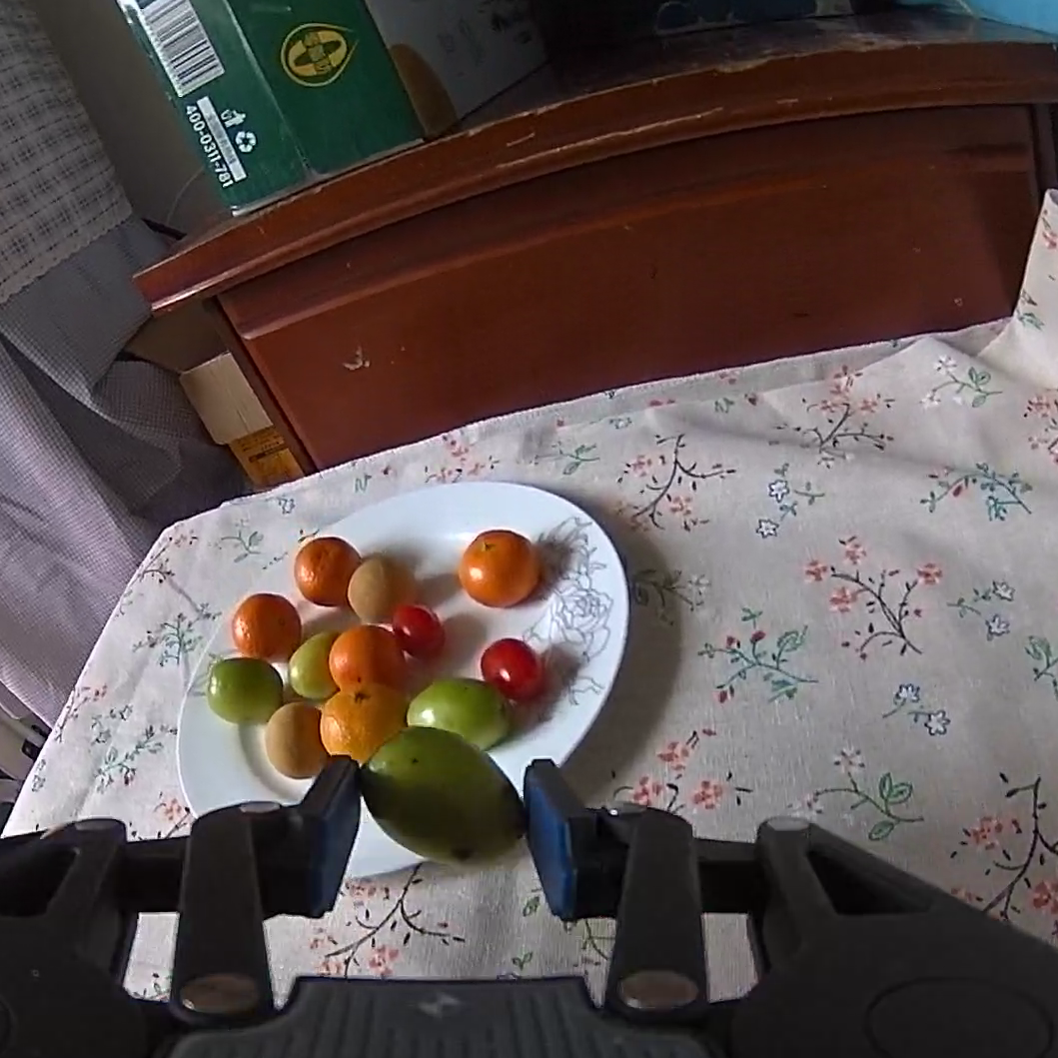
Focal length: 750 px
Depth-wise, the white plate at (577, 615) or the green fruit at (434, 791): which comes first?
the green fruit
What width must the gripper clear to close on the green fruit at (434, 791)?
31 mm
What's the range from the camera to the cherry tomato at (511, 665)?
262 mm
